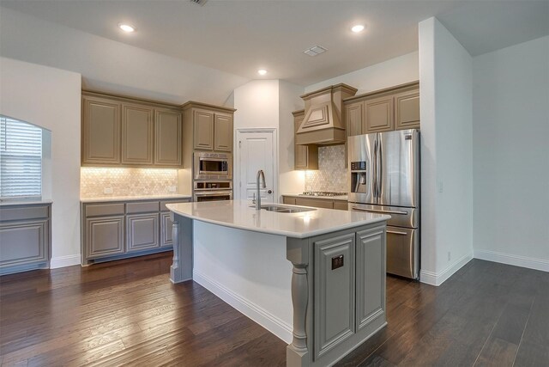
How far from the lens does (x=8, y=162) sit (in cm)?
391

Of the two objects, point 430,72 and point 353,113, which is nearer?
point 430,72

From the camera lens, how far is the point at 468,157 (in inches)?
162

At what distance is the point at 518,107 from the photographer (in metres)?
3.83

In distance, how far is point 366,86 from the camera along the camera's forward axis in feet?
15.7

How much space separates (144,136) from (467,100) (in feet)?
16.8

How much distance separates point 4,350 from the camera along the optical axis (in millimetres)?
2021

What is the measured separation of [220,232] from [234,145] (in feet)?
9.30

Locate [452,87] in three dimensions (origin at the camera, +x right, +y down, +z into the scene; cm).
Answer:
(233, -126, 363)

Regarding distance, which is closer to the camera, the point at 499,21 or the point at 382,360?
the point at 382,360

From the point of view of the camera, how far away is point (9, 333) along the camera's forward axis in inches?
87.7

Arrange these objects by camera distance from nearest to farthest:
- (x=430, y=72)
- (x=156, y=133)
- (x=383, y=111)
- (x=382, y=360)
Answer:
(x=382, y=360) → (x=430, y=72) → (x=383, y=111) → (x=156, y=133)

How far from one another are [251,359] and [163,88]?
176 inches

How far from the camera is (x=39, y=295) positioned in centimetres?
296

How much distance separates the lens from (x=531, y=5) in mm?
2924

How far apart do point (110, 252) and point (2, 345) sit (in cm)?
210

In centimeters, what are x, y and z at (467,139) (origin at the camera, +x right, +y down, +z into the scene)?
(281, -64, 405)

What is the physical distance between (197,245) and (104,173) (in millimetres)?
2446

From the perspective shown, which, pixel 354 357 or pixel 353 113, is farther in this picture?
pixel 353 113

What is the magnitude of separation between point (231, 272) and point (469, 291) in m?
2.57

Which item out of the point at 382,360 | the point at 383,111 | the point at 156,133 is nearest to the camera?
the point at 382,360

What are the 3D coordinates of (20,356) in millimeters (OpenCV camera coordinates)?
(-1789, 1213, 1954)

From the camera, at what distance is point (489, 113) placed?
160 inches
